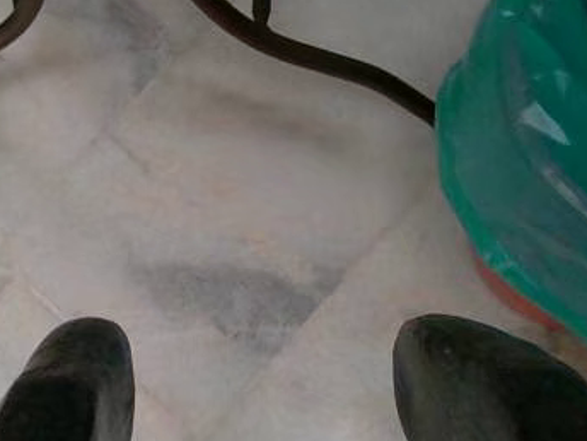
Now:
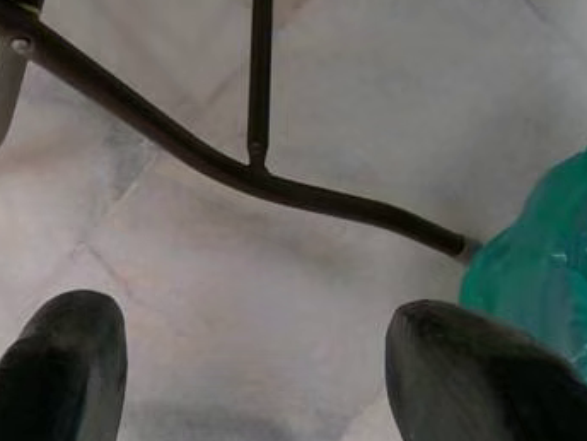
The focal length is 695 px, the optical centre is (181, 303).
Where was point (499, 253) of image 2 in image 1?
[466, 56]
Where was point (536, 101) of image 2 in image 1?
hidden
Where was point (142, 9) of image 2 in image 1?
out of view
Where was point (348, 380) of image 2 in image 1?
[344, 238]
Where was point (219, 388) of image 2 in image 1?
[226, 249]
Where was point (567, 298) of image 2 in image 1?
[517, 42]
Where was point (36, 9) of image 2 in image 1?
out of view
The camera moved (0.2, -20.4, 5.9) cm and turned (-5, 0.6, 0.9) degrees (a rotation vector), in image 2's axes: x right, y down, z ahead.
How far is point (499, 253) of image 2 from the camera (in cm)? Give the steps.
Same point in image 1: (466, 56)
Lens distortion: small
Corrected for the turn = (466, 56) rotated by (5, -0.6, -0.9) degrees = (463, -18)
Disparity in y = -18 − 253 = -271 px
Pixels from centre = -18 − 303 = -321 px
Depth = (focal length × move down − pixels from centre × move ahead) ÷ disparity = (695 × (-20.4) − (-321) × 5.9) ÷ (-271) = (-14178 − (-1893.9)) ÷ (-271) = -12284.1 ÷ (-271) = 45.3 cm
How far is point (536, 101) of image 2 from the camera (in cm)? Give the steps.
Same point in image 1: hidden, so can't triangulate
Depth ≈ 67.7 cm
